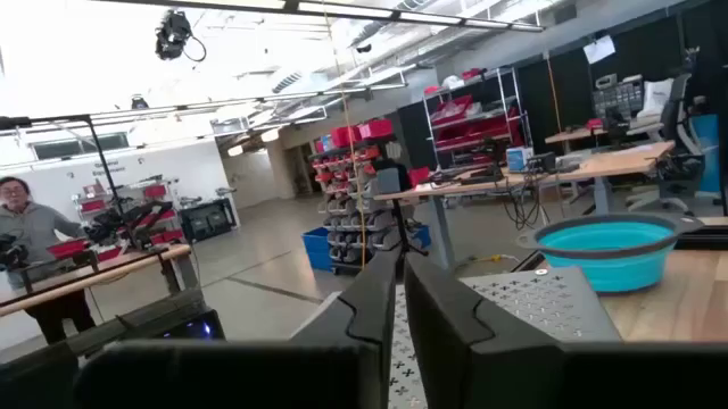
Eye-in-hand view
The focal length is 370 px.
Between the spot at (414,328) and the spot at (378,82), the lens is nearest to the spot at (414,328).
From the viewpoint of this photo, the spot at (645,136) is 3.47 metres away.
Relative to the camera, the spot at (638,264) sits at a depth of 0.50 metres.
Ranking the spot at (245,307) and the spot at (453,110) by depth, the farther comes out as the spot at (453,110).
